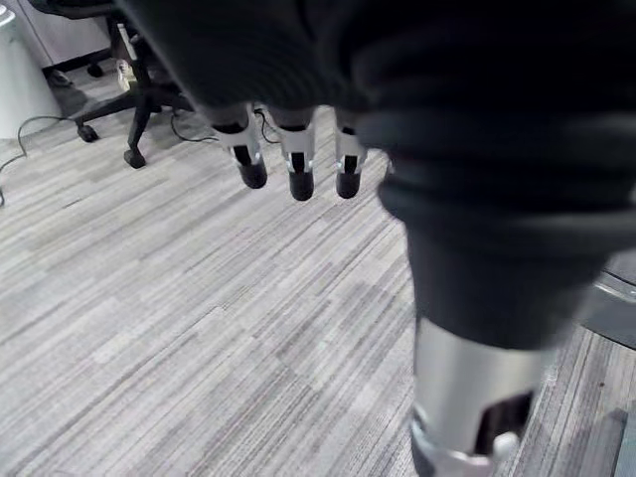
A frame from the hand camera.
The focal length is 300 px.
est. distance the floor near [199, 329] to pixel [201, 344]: 0.04 meters.
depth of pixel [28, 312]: 0.69 meters.
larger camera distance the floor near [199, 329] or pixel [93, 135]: Pixel [93, 135].
